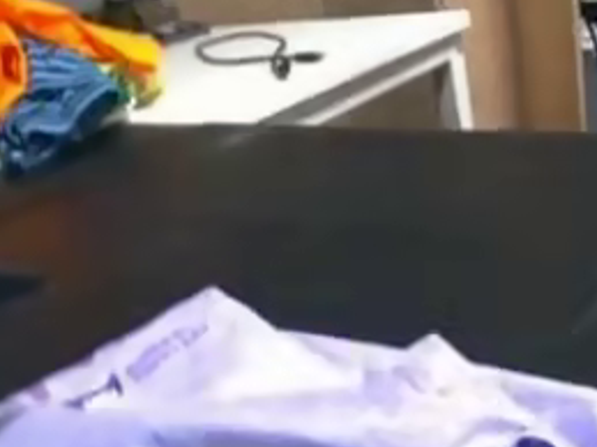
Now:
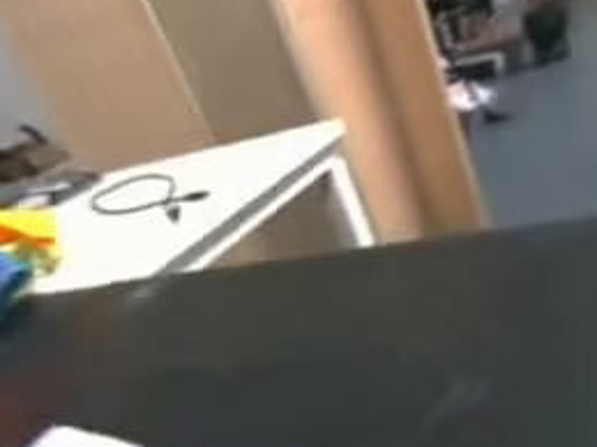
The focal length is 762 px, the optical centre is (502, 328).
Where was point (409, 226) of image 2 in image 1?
hidden
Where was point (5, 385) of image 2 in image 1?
[79, 203]
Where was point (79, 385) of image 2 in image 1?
[158, 217]
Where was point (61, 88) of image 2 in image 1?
out of view
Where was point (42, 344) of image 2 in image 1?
[125, 170]
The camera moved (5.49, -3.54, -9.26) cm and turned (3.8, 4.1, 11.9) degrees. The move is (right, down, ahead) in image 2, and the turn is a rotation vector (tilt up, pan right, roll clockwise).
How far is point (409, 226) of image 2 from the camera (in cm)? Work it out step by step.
Match in image 1: hidden, so can't triangulate
Estimated depth ≈ 259.6 cm
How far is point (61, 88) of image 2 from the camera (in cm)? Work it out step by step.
Match in image 1: out of view, so can't triangulate
Estimated depth ≈ 234.9 cm
